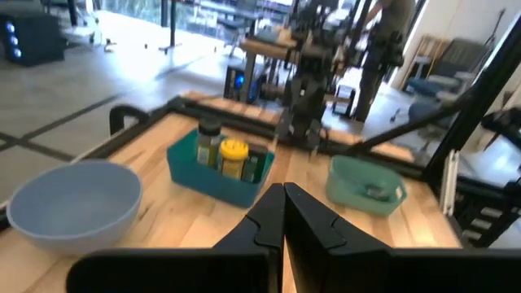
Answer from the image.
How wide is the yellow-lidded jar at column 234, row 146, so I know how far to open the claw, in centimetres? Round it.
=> Somewhere near 4cm.
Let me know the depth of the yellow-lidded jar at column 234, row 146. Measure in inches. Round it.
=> I'd estimate 18in.
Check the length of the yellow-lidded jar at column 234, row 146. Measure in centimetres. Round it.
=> Roughly 6cm.
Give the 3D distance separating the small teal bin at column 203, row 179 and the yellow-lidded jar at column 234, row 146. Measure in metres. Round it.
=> approx 0.08m
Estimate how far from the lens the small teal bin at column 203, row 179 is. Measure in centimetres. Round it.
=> About 47cm from the camera.
